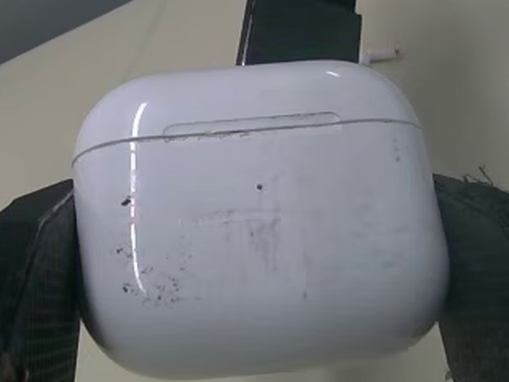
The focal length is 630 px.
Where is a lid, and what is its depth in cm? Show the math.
Pixel: (284, 95)
Endpoints: (88, 117), (398, 88)
Size in pixels = √((398 - 88)² + (117 - 88)²) = 311 px
True size ≈ 4.5 cm
Depth = focal length · true size / size in pixels = 630 · 4.5 / 311 = 9.1 cm
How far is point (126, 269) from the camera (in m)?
0.080
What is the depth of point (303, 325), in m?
0.080
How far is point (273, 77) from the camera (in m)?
0.090
